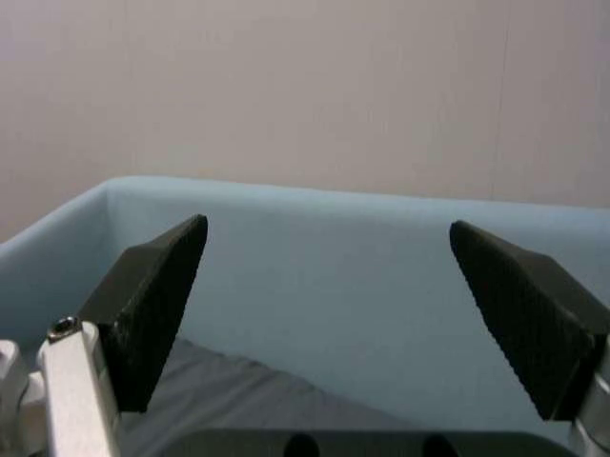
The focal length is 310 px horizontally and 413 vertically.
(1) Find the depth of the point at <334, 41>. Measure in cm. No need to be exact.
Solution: 79
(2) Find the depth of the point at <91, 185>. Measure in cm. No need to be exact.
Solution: 120
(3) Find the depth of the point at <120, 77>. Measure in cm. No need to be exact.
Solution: 106
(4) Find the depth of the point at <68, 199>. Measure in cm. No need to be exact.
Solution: 127
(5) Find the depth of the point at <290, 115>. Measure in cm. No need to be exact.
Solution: 86
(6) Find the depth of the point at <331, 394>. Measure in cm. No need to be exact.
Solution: 78
